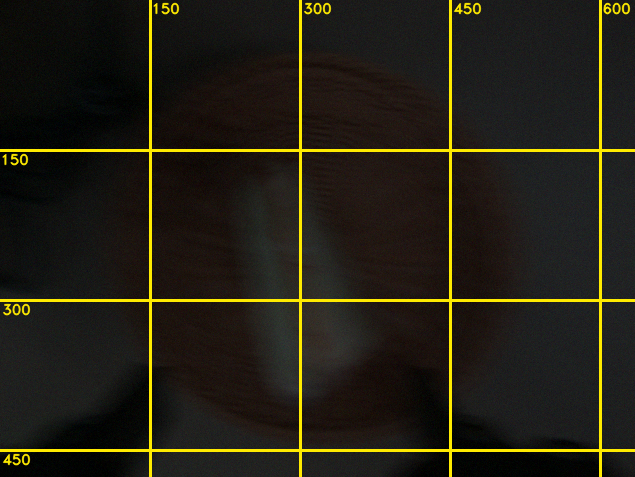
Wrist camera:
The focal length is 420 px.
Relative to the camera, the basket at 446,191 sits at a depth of 29.8 cm.
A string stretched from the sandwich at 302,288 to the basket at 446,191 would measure 13.2 cm.
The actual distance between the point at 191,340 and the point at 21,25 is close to 27.9 cm.
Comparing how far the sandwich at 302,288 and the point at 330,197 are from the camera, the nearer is the sandwich at 302,288.
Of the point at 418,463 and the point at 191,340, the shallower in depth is the point at 418,463.
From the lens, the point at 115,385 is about 41.4 cm away.
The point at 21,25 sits 31.9 cm from the camera.
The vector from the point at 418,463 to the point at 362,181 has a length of 23.6 cm.
